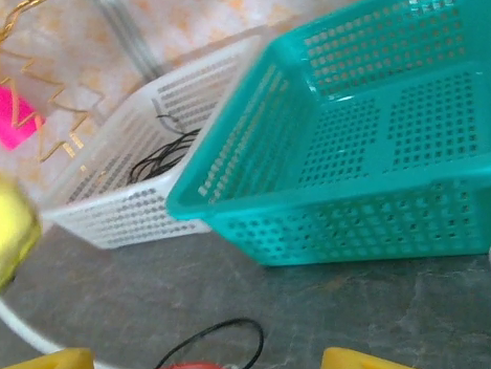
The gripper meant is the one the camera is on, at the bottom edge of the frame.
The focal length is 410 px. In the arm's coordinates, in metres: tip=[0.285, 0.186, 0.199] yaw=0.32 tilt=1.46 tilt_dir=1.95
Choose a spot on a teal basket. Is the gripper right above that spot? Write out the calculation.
Teal basket: pixel (375, 137)
Spot straight below the gripper: below the image
Offset right in the image ≈ 0.115 m
Offset up in the image ≈ 0.350 m
Image right, in the arm's axes = (cos(yaw), sin(yaw)) = (cos(0.32), sin(0.32)) = (0.949, 0.315)
Image up, in the arm's axes = (-sin(yaw), cos(yaw)) = (-0.315, 0.949)
Move = offset right · image right + offset up · image up = 0.115 · (0.949, 0.315) + 0.350 · (-0.315, 0.949) = (-0.001, 0.368) m
New position = tip + move = (0.285, 0.186) + (-0.001, 0.368) = (0.284, 0.554) m
Distance to move = √((-0.001)² + 0.368²) = 0.368 m
Lined up (within 0.02 m)? 0.368 ≥ 0.02, so no
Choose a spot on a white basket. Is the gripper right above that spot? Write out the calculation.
White basket: pixel (112, 214)
Spot straight below the gripper: below the image
Offset right in the image ≈ -0.170 m
Offset up in the image ≈ 0.319 m
Image right, in the arm's axes = (cos(yaw), sin(yaw)) = (cos(0.32), sin(0.32)) = (0.949, 0.315)
Image up, in the arm's axes = (-sin(yaw), cos(yaw)) = (-0.315, 0.949)
Move = offset right · image right + offset up · image up = -0.170 · (0.949, 0.315) + 0.319 · (-0.315, 0.949) = (-0.262, 0.249) m
New position = tip + move = (0.285, 0.186) + (-0.262, 0.249) = (0.023, 0.435) m
Distance to move = √((-0.262)² + 0.249²) = 0.361 m
Lined up (within 0.02 m)? 0.361 ≥ 0.02, so no
